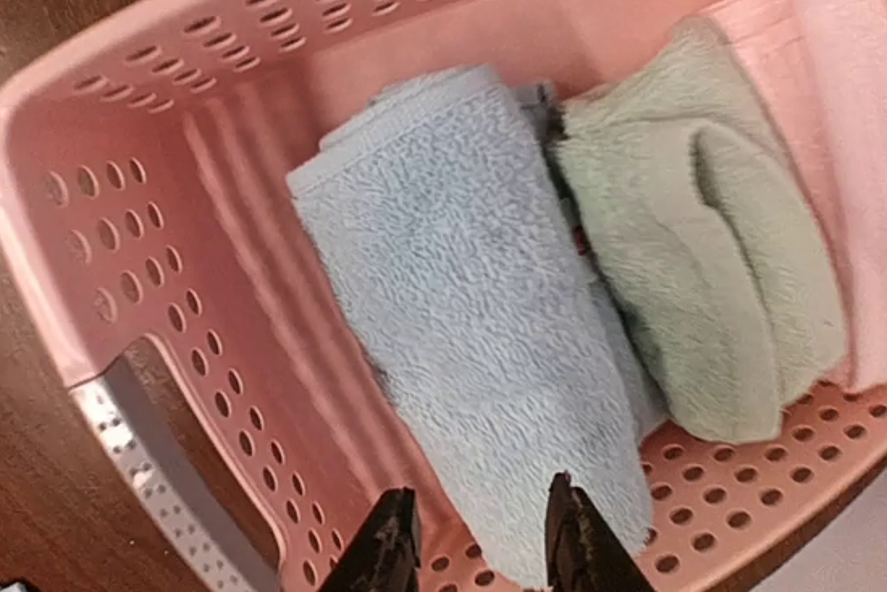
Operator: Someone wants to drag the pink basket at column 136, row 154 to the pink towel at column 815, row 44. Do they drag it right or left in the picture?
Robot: Right.
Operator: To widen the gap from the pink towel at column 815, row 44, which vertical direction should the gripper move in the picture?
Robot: Down.
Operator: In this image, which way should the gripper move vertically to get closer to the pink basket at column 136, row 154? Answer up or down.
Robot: Up.
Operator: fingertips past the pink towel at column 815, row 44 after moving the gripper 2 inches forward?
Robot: No.
